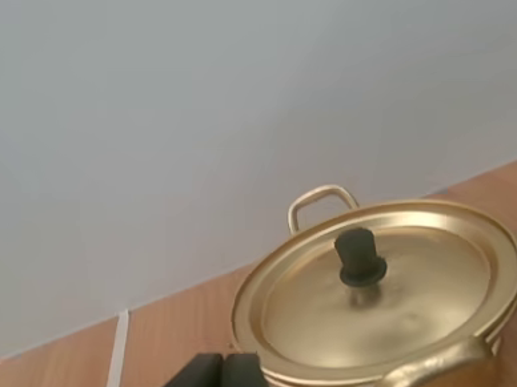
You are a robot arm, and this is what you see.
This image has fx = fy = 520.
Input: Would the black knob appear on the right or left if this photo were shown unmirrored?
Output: right
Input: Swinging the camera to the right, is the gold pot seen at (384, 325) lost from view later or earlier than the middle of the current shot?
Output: later
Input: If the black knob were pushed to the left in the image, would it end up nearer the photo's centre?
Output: yes
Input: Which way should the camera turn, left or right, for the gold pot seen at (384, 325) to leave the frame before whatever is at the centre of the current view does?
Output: left
